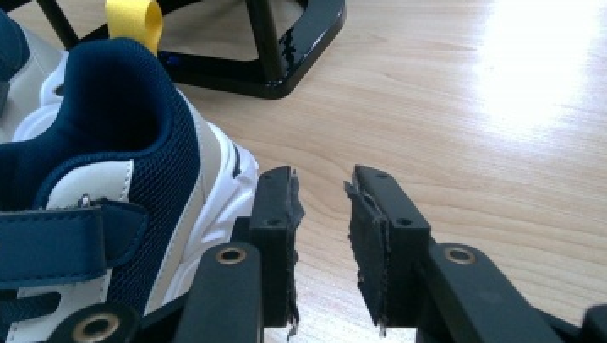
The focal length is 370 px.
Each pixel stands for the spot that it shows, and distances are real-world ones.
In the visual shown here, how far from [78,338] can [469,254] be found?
69mm

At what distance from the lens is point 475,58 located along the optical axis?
285mm

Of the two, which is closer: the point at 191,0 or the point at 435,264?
the point at 435,264

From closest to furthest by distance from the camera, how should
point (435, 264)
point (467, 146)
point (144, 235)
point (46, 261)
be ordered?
1. point (435, 264)
2. point (46, 261)
3. point (144, 235)
4. point (467, 146)

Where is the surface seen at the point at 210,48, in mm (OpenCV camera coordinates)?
(-92, -122, 360)

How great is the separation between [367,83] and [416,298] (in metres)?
0.23

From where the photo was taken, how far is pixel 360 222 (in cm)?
9.1

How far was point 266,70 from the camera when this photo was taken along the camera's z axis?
0.898 feet

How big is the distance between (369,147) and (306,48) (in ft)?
0.40

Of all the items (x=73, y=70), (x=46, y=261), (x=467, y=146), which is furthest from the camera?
(x=467, y=146)

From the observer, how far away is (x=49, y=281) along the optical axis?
0.325 feet

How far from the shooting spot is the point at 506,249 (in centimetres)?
17.6

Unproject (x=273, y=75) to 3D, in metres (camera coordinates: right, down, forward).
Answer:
(-0.023, -0.072, 0.276)

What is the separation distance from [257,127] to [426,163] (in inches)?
4.63

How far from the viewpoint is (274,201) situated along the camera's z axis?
8.7cm

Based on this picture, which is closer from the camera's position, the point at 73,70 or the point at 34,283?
the point at 34,283

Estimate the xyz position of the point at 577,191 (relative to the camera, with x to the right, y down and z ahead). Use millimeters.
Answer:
(141, 11, 193)

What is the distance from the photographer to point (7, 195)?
0.441 feet

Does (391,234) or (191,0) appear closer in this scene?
(391,234)

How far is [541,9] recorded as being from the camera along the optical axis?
0.32 m

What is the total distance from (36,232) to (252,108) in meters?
0.20

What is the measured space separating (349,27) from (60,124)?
268mm

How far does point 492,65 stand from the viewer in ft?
0.91
